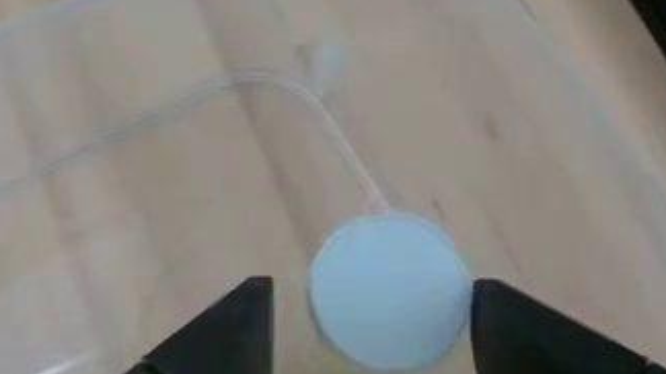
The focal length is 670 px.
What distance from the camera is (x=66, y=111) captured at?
0.181 metres

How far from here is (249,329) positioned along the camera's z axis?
0.276ft

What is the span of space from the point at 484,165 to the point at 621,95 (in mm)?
53

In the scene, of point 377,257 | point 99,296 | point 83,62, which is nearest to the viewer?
point 377,257

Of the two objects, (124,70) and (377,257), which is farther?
(124,70)

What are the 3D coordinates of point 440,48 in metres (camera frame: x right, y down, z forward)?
(0.033, -0.042, 0.203)

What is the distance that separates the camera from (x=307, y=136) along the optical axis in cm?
18.8

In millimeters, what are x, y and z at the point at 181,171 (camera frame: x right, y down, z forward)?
(-41, -4, 179)

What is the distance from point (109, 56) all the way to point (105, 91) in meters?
0.011

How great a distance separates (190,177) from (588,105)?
0.397 feet

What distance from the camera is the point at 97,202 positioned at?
17.4 cm

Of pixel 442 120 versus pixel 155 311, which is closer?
pixel 155 311

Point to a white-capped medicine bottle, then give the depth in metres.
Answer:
(385,294), 0.107 metres

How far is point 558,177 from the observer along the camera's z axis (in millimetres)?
194

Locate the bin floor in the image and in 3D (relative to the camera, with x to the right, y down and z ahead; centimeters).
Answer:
[79,227], at (-6.6, 1.0, 17.1)

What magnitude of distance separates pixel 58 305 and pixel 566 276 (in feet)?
0.441

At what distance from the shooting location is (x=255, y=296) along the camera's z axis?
0.096 meters

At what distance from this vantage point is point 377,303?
0.348ft

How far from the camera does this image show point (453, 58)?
20.3cm
